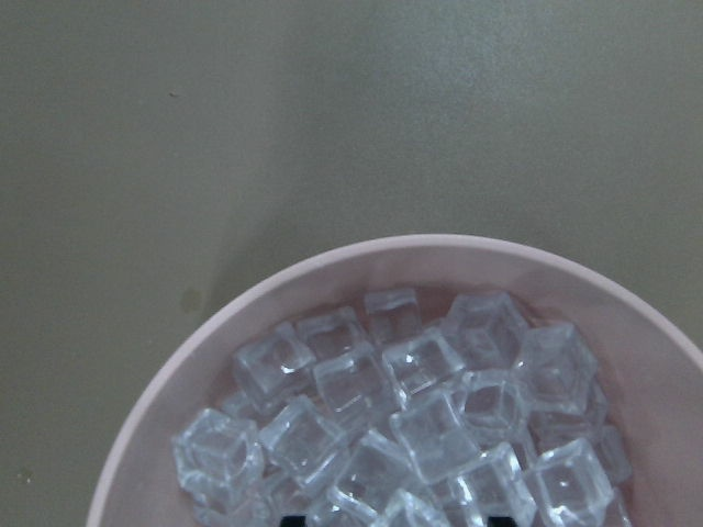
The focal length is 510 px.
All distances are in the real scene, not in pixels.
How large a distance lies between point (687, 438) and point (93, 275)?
256mm

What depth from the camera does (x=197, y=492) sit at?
182 millimetres

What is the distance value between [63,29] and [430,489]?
0.912ft

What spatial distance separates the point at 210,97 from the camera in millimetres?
257

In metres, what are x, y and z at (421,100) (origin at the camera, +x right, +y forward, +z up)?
(0.034, 0.256, 0.081)

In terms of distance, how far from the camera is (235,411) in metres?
0.187

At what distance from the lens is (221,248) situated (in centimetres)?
25.0

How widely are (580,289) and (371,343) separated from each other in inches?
2.97

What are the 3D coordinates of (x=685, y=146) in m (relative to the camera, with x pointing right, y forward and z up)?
(0.167, 0.253, 0.058)

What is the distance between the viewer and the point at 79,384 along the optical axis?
244 mm

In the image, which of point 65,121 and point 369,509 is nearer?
point 369,509

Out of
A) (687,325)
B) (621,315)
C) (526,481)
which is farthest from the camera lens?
(687,325)

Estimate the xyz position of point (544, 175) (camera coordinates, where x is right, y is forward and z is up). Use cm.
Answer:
(9.5, 25.2, 4.3)

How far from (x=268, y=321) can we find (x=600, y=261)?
0.550 feet

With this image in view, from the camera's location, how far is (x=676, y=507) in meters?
0.177

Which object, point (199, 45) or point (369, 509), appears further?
point (199, 45)

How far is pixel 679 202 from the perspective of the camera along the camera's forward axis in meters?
0.251

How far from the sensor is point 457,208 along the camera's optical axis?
9.87 inches

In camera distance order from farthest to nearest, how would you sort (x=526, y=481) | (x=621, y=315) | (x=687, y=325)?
(x=687, y=325), (x=526, y=481), (x=621, y=315)

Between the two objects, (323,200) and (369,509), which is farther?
(323,200)

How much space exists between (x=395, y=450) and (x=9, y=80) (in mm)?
260

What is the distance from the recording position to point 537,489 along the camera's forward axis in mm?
180

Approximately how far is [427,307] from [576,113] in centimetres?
13.7
